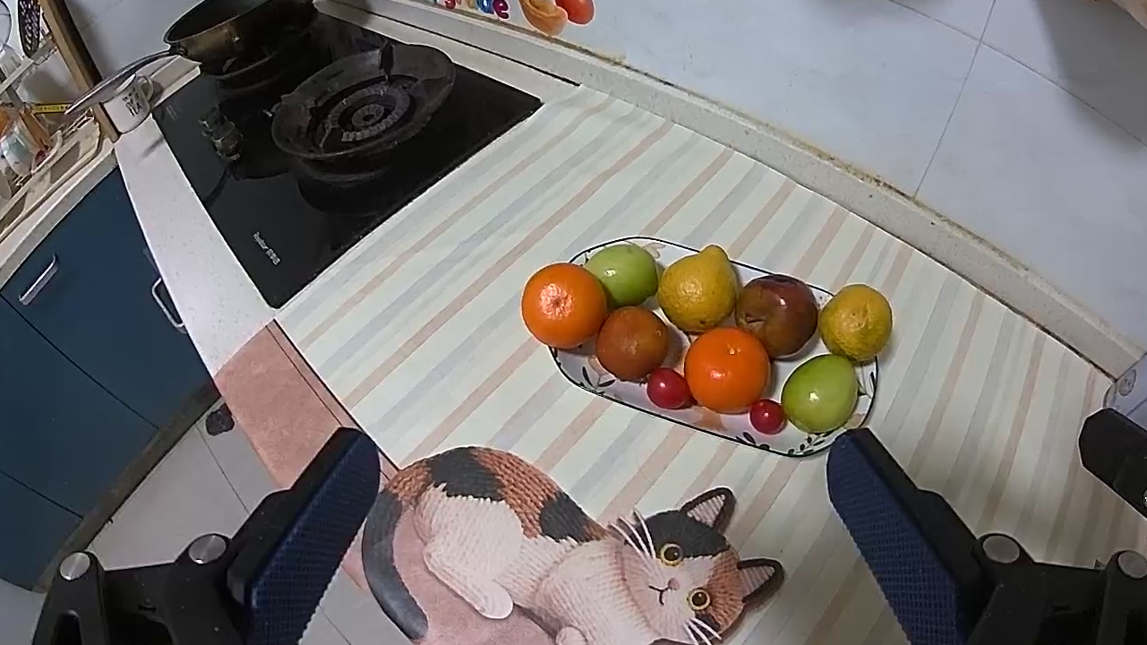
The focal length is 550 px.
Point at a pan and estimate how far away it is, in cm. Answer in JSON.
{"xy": [235, 20], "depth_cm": 62.2}
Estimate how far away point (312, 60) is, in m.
0.790
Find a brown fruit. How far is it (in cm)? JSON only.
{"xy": [633, 339], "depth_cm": 39.0}
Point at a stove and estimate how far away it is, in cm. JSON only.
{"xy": [300, 145], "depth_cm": 59.0}
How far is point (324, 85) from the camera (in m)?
0.659
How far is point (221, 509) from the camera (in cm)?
105.4
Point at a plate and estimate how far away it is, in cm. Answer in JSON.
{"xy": [584, 372], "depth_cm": 42.1}
